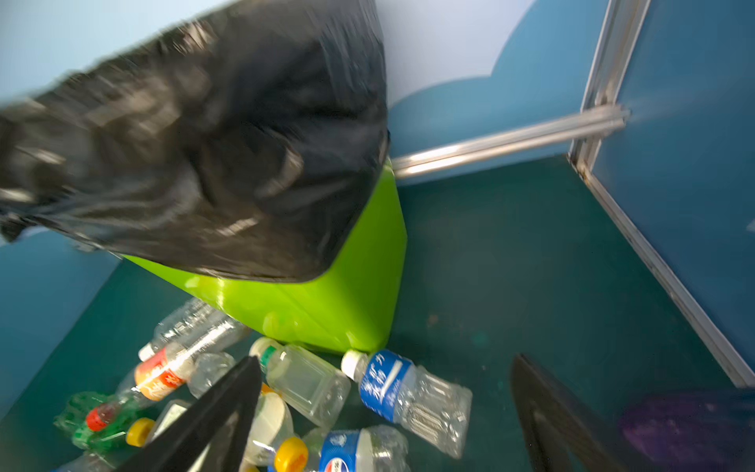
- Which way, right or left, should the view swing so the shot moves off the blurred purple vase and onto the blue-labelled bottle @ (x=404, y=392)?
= left
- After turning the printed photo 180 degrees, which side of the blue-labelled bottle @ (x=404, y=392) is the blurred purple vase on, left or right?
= left
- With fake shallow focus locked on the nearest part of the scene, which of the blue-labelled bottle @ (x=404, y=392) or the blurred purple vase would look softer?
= the blue-labelled bottle
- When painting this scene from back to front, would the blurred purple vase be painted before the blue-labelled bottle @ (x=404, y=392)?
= no
